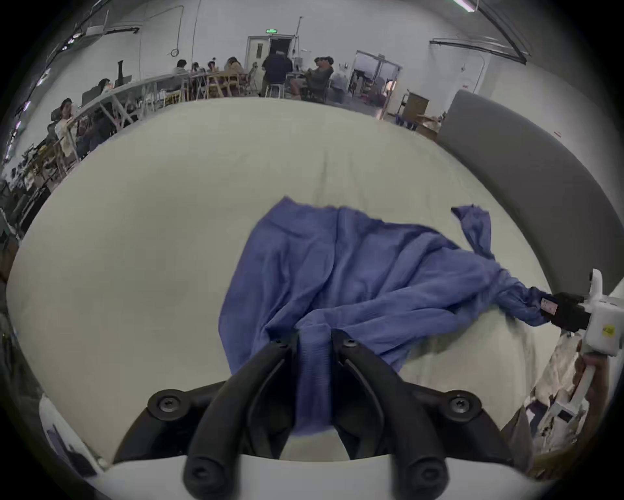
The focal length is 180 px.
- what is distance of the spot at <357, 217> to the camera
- 24.5 cm
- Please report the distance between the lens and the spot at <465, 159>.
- 80.0 cm
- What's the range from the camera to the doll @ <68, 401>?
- I can't find the doll in this picture.
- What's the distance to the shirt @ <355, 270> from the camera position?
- 19.6 cm
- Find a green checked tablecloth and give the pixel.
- There isn't a green checked tablecloth in this view.
